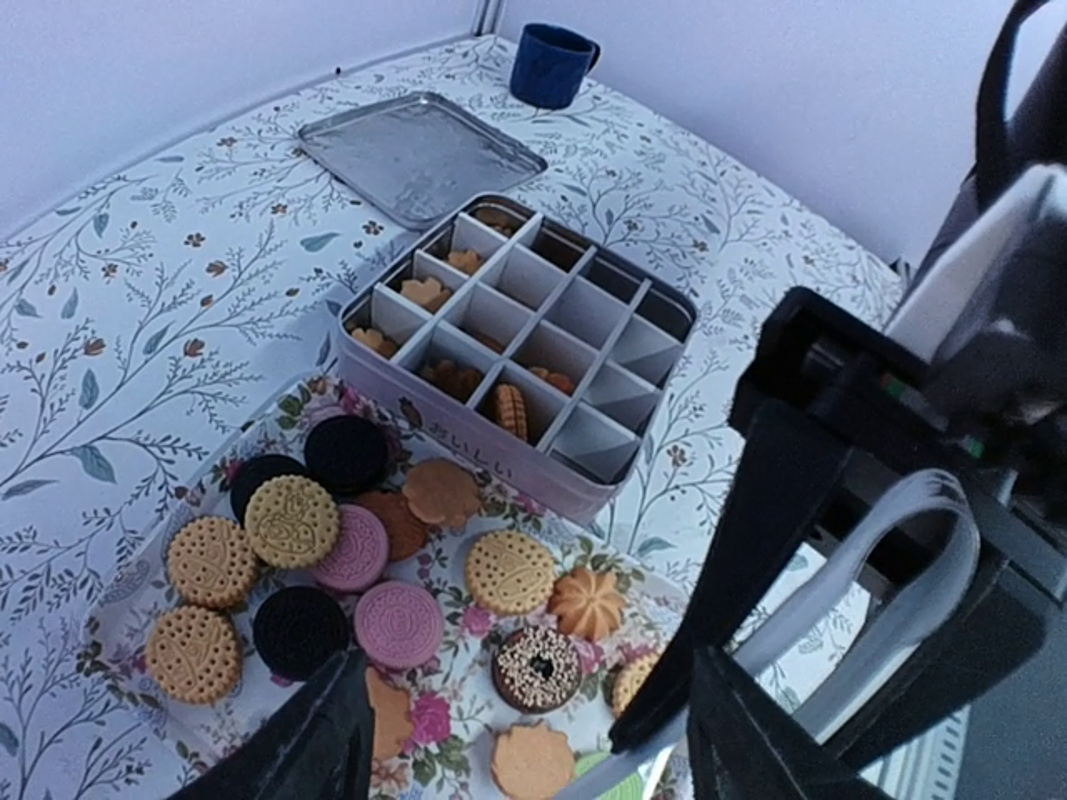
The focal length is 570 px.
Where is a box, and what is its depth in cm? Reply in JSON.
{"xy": [467, 444], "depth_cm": 30.3}
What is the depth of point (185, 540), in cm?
24.2
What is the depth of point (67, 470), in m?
0.25
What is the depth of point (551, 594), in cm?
29.3
